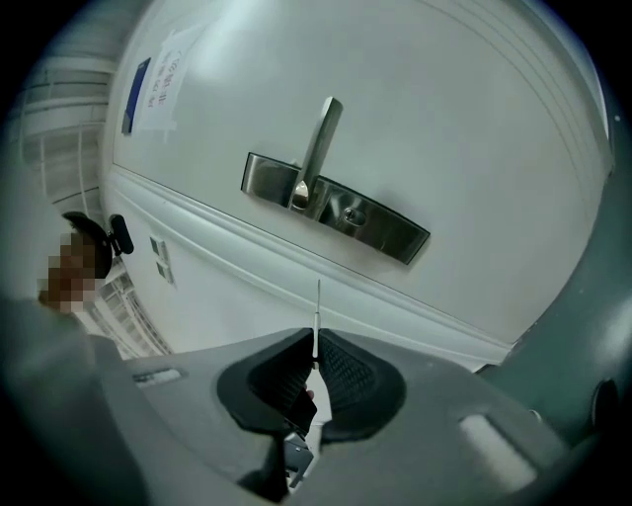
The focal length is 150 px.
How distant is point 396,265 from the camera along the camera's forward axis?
251 mm

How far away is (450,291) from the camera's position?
249 millimetres

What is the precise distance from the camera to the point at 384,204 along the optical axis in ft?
0.69

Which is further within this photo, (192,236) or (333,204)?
(192,236)

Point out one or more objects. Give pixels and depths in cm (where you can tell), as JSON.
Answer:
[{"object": "door", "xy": [473, 109]}, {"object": "key", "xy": [317, 314]}, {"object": "lock plate", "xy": [391, 227], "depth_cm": 21.7}, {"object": "keyhole", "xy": [348, 214], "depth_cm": 22.1}, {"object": "lever handle", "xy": [320, 143], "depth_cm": 13.6}]

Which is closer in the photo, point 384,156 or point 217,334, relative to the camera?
point 384,156

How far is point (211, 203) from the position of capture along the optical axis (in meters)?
0.27

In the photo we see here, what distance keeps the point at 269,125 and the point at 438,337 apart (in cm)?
56.5

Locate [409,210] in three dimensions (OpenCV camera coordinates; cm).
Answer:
(14.3, -6.5, 20.6)

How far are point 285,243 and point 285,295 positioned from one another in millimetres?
104

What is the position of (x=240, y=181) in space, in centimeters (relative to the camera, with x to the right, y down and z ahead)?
(-13.6, -12.6, 23.5)

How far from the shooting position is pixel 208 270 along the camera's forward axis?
344 millimetres

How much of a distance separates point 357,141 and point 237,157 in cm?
19.9

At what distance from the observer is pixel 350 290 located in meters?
0.28

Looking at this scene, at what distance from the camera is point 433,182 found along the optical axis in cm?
18.0

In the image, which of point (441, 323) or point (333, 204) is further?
point (441, 323)

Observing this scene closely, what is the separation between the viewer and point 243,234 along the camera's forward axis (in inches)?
10.86

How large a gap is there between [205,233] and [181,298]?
428 mm
